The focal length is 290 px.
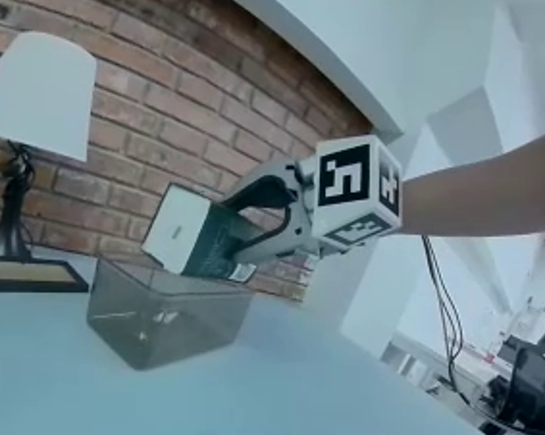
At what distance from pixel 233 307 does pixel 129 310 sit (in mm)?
159

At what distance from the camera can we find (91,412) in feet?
0.588

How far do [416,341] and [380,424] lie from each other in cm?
106.4

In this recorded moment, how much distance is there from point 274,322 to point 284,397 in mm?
312

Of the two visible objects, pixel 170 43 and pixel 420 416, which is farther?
pixel 170 43

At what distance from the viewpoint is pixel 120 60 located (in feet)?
1.851

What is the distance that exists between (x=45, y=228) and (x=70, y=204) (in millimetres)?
72

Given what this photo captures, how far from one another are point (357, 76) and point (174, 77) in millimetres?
467

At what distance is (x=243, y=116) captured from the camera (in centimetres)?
76.2

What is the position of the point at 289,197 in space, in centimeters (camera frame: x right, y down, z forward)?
(2.0, -2.3, 34.2)

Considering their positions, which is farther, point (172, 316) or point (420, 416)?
point (420, 416)

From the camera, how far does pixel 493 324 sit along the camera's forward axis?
11.004 feet

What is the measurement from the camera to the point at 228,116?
0.736 meters

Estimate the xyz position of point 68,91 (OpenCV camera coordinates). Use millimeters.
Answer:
(-304, -213, 396)

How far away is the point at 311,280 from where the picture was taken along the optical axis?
3.382 ft

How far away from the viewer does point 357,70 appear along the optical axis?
2.572 ft

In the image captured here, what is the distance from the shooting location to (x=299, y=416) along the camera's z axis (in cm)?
29.8

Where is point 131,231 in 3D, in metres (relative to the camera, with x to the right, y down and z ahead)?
(-0.323, 0.022, 0.635)

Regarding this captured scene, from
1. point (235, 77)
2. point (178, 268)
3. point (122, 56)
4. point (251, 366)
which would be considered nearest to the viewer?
point (178, 268)

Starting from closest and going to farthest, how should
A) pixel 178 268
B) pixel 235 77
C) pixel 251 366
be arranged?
pixel 178 268 < pixel 251 366 < pixel 235 77

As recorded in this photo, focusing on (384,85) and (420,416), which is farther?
(384,85)

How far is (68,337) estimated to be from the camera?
26.7cm

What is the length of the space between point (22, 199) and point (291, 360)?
546mm
